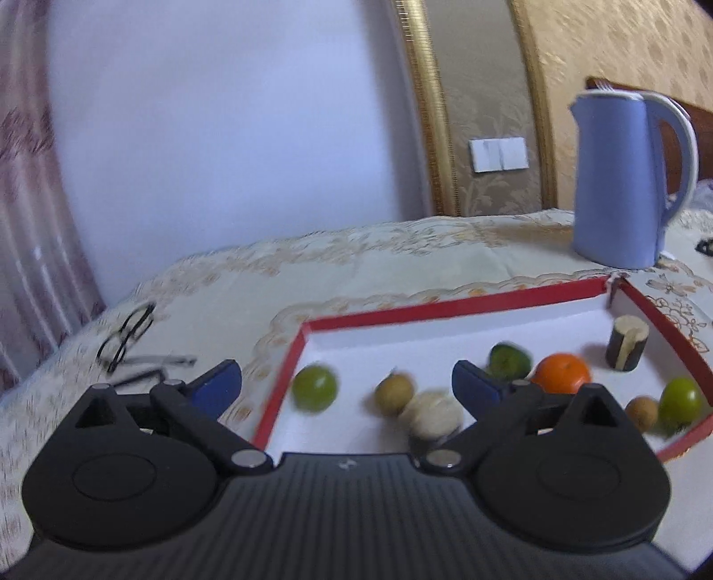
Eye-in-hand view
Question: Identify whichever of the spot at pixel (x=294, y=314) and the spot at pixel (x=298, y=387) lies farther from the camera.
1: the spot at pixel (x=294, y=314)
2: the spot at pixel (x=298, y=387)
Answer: 1

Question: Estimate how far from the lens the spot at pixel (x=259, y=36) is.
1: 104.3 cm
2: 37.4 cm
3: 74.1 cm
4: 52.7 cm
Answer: 3

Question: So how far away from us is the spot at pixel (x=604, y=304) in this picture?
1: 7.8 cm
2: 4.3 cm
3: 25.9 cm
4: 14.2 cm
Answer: 3

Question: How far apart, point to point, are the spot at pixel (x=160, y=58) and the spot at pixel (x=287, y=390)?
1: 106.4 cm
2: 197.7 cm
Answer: 1

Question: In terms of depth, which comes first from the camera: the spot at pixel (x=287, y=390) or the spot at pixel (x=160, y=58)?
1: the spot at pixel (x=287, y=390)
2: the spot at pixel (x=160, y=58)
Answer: 1

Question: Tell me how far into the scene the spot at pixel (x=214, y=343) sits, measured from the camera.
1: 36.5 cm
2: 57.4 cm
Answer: 1

